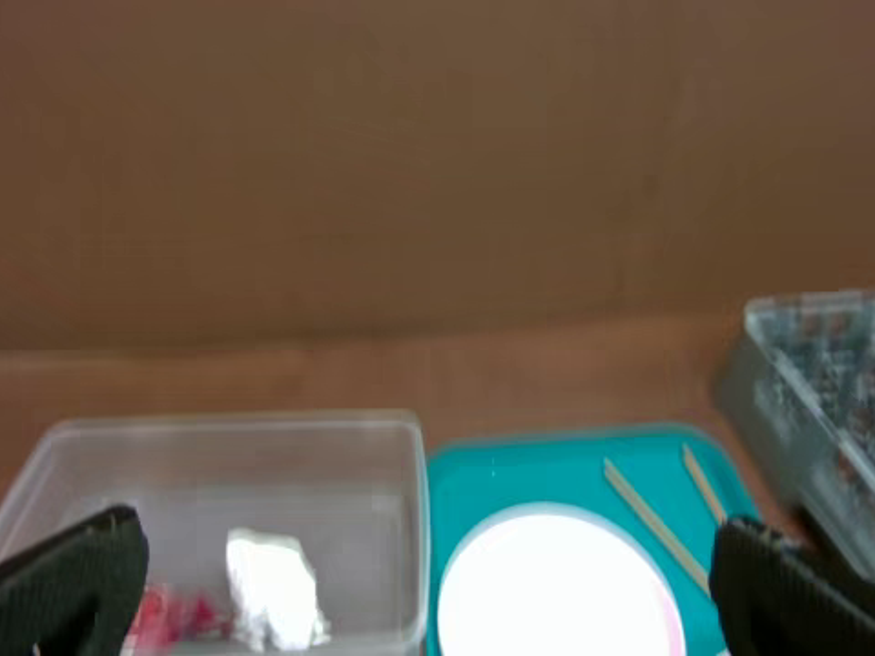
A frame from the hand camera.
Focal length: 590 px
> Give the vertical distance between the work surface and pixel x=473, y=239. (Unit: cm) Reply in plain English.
It's 13.3 centimeters up.
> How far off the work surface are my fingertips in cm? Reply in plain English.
The tips are 41.0 centimeters up.
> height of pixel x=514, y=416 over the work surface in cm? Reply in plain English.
Its height is 0.0 centimeters.
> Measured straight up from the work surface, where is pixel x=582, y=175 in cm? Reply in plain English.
Its height is 20.3 centimeters.
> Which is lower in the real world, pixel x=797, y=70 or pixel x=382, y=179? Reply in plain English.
Pixel x=382, y=179 is lower.
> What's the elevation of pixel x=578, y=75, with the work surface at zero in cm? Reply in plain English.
It's 30.4 centimeters up.
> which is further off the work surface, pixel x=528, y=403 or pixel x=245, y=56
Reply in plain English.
Pixel x=245, y=56 is higher.
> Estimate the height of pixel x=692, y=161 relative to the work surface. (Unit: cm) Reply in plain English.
Its height is 21.1 centimeters.
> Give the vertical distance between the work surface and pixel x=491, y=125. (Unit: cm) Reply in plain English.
Its height is 26.0 centimeters.
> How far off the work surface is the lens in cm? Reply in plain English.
It's 50.0 centimeters up.
